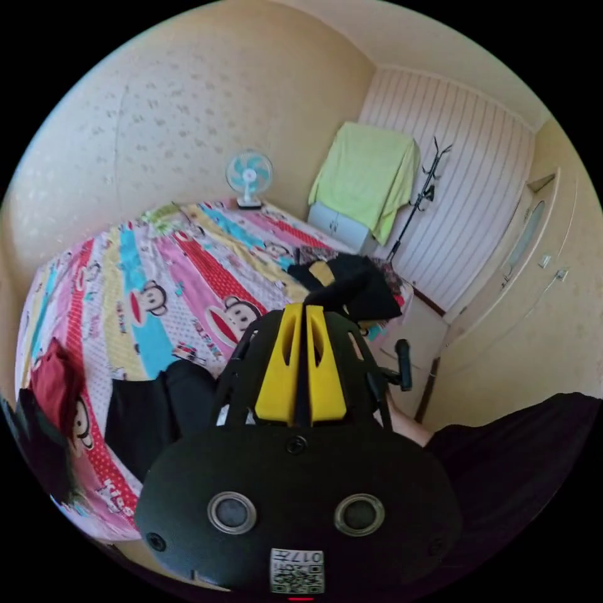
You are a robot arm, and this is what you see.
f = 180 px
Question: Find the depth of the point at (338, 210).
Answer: 150.4 cm

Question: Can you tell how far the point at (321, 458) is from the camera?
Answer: 4.2 cm

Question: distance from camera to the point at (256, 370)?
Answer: 7.5 cm

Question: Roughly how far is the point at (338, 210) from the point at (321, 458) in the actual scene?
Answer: 178.0 cm

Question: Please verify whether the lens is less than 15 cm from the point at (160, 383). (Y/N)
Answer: N

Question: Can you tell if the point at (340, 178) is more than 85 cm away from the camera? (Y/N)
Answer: Y

